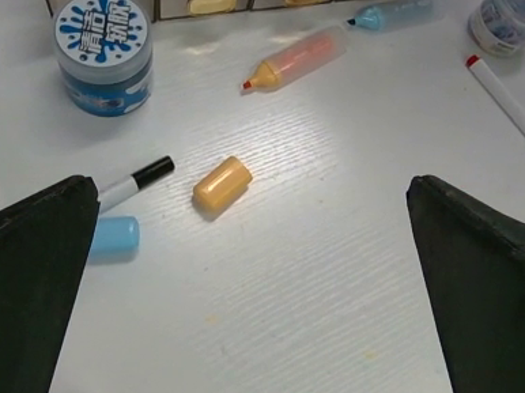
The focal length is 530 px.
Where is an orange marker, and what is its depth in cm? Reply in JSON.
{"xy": [324, 45], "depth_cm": 44.3}
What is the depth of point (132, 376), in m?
0.326
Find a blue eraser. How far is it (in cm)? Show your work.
Pixel: (119, 234)
Edges: (114, 216), (114, 253)
Apparent size = 253 - 216 = 37 px
Actual size ≈ 2.3 cm
Distance from the camera = focal length × actual size / apparent size = 530 × 2.3 / 37 = 32.9 cm
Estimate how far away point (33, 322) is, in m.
0.113
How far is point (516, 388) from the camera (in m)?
0.086
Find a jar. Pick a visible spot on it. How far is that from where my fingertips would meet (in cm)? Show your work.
Where the fingertips would meet: at (250, 185), depth ≈ 14.9 cm
Jar: at (102, 45), depth ≈ 33.8 cm
Ahead = object depth - fingertip depth = 33.8 - 14.9 = 18.9 cm
Right of the fingertips ≈ -10.2 cm
Down from the fingertips ≈ -6.8 cm
Total distance = √(ahead² + right² + down²) = √(18.9² + (-10.2)² + (-6.8)²) = 22.5 cm
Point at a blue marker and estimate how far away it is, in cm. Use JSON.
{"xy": [386, 16], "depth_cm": 46.9}
